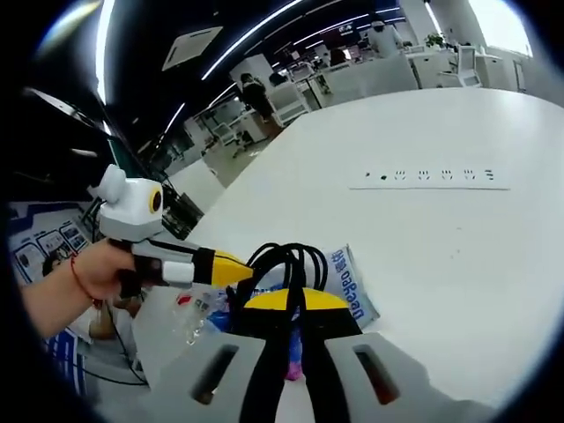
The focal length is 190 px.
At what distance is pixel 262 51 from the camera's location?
395.5cm

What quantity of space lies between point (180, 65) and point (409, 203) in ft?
15.278

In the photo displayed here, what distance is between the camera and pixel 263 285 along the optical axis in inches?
9.27

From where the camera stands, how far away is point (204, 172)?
1.859 m

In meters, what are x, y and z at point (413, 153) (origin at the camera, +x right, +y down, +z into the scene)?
(0.233, -0.098, 0.292)

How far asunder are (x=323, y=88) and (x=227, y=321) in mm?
4172

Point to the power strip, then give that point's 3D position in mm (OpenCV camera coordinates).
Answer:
(436, 179), at (226, -40, 224)

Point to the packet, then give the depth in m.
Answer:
(355, 285), 0.165 m

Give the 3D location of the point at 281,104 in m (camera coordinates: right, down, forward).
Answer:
(-0.150, -1.488, 2.469)

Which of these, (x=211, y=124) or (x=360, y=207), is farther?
(x=211, y=124)

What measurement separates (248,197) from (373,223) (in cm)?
33.9

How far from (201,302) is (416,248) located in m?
0.304

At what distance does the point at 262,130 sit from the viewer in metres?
3.968

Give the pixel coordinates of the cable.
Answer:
(286, 260)

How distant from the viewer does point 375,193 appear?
0.274m

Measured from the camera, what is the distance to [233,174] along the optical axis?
3312 millimetres

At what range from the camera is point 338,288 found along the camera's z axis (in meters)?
0.181

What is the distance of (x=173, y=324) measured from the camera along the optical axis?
0.261 m

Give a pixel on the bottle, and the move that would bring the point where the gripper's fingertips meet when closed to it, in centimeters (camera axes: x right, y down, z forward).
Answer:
(194,322), offset (-16.3, 12.8, 9.1)

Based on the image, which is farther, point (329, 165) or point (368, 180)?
point (329, 165)

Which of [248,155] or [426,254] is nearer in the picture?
[426,254]
